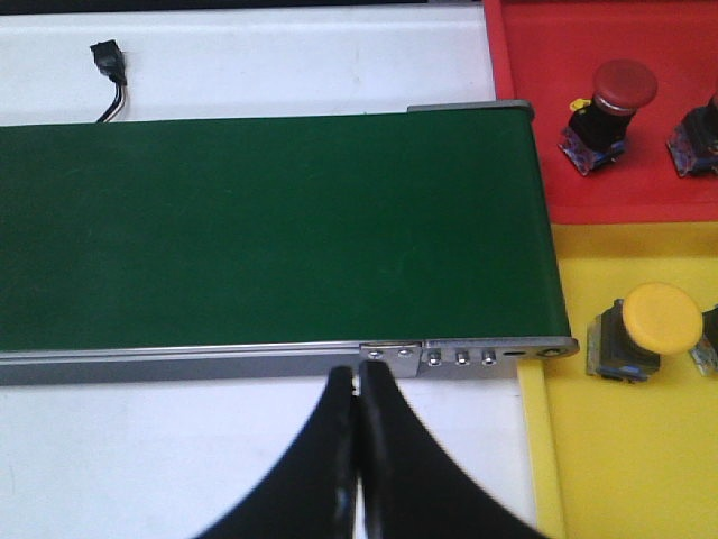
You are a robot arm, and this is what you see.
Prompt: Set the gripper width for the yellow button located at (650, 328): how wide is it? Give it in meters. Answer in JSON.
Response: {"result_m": 0.037}

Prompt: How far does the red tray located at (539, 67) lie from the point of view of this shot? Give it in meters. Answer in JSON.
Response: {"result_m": 0.449}

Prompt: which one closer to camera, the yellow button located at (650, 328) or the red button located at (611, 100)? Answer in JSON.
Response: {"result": "yellow button"}

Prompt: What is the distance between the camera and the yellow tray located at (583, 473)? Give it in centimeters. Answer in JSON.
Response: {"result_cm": 31.9}

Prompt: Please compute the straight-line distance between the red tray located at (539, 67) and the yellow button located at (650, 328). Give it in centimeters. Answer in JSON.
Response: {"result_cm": 25.4}

